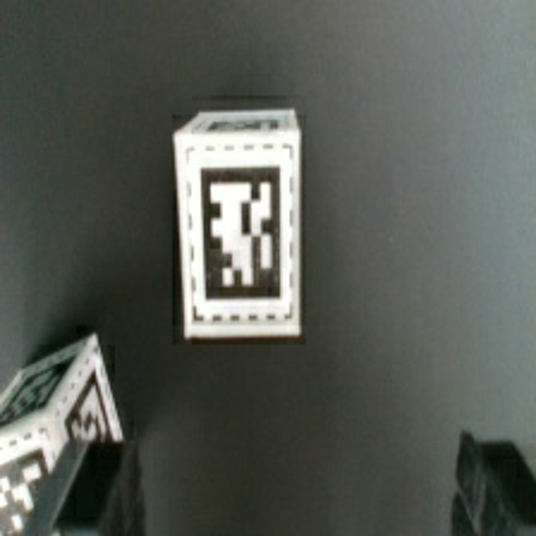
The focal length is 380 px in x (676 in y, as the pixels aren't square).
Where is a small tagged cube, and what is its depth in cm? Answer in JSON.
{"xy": [238, 185], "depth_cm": 9.4}
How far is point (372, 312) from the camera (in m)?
0.131
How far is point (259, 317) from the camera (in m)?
0.100
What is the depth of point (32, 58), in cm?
11.8
